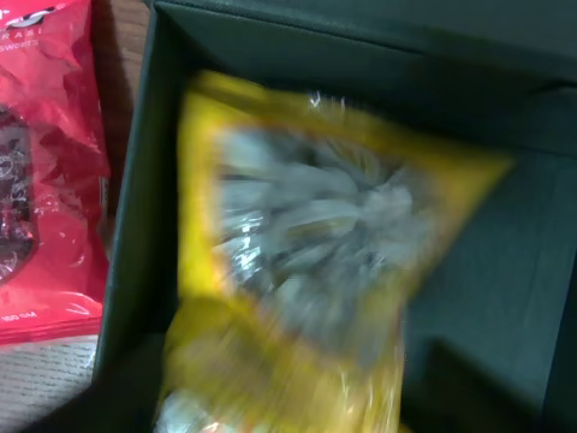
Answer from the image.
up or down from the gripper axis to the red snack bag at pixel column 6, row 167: up
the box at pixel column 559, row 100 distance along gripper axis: 5.5 cm
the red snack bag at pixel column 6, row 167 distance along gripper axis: 6.2 cm
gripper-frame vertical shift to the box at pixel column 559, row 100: 5.2 cm up
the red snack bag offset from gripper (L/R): 10.2 cm left
